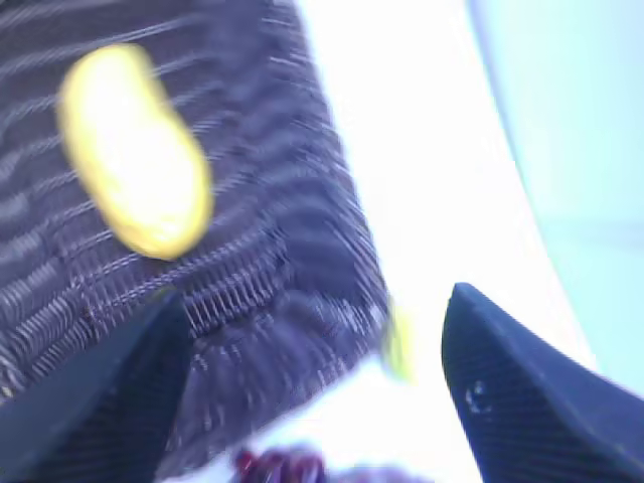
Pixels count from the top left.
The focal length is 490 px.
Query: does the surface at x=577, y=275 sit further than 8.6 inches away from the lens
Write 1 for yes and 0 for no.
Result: 1
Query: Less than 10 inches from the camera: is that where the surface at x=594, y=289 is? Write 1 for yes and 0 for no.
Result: 0
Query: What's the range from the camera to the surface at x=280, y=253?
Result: The surface at x=280, y=253 sits about 14.0 inches away.
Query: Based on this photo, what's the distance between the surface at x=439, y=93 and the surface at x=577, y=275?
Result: approx 8.0 inches
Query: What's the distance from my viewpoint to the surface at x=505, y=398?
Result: It's roughly 3.5 inches from the lens.
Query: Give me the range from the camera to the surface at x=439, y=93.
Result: About 15.8 inches.
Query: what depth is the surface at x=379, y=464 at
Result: Roughly 14.9 inches from the viewpoint.
